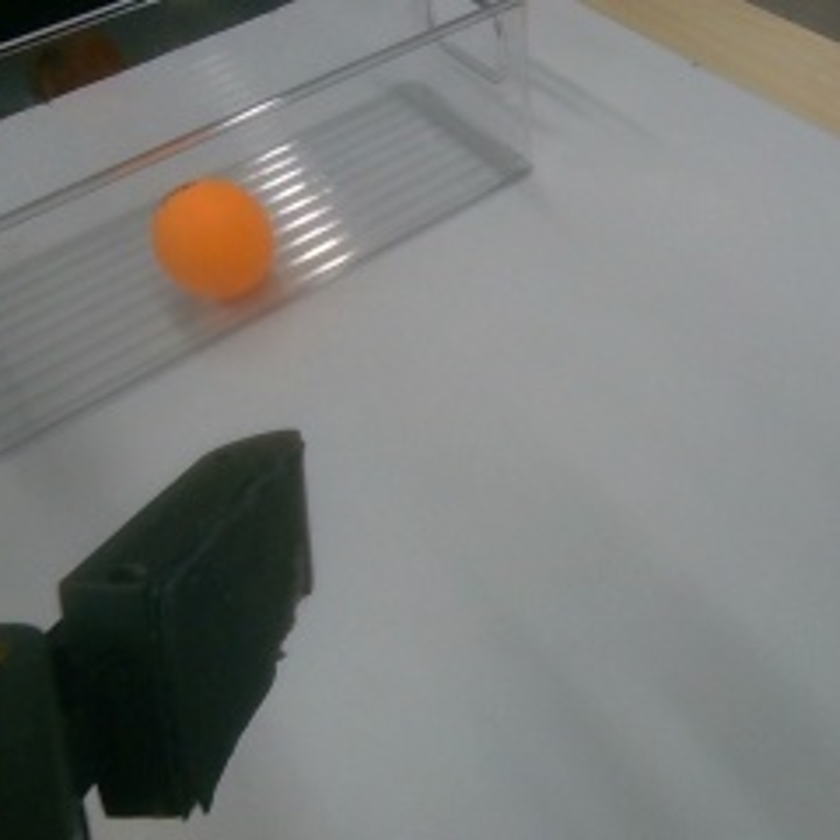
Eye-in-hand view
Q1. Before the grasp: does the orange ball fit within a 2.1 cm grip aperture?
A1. no

